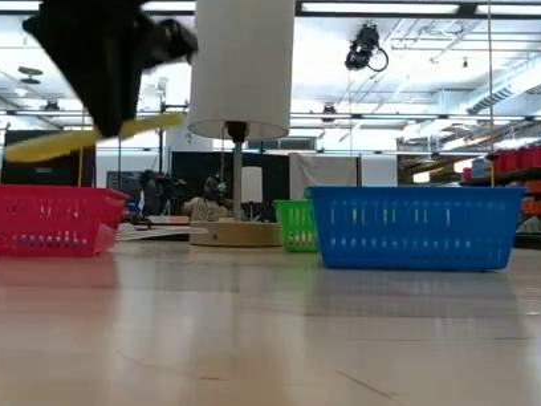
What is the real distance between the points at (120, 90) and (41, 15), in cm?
5.8
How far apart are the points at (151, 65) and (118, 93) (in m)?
0.112
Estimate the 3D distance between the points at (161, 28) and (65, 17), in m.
0.062
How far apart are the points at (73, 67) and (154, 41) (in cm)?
5.7
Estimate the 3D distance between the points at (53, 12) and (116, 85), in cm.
5.0
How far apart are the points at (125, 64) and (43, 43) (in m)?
0.048
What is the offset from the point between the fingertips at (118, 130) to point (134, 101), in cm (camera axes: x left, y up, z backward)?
-0.8, 1.9, -0.8
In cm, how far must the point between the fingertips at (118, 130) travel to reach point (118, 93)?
2.3
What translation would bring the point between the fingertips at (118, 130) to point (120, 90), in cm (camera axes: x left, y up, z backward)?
-0.2, 2.3, 0.5
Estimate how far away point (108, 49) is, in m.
0.251
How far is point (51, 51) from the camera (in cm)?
25.8
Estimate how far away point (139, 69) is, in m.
0.280
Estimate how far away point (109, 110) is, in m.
0.256
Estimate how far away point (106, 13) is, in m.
0.243
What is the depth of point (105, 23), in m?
0.246
